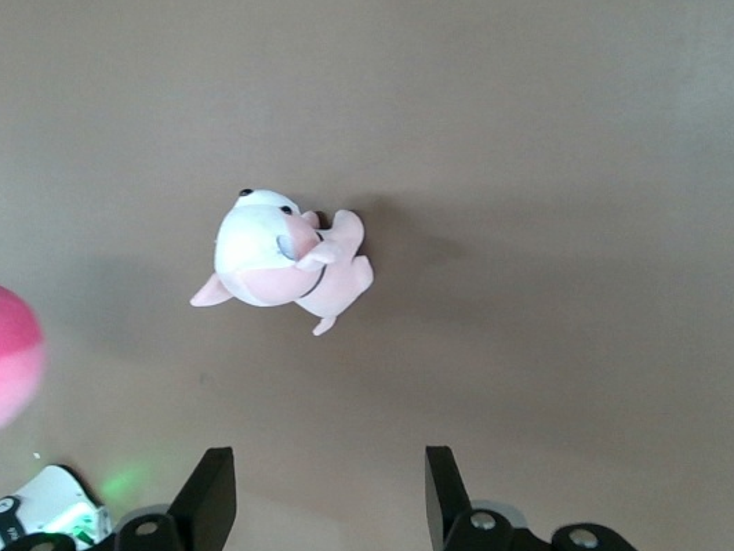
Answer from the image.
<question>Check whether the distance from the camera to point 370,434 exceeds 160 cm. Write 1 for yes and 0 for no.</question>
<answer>0</answer>
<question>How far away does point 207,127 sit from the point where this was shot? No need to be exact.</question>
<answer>68 cm.</answer>
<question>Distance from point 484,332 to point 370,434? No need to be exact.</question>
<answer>21 cm.</answer>
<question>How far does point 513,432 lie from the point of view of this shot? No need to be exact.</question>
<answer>59 cm.</answer>
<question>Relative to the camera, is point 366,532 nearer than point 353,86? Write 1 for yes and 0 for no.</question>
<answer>0</answer>
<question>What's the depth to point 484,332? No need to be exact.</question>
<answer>58 cm.</answer>
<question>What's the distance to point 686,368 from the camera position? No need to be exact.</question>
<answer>49 cm.</answer>
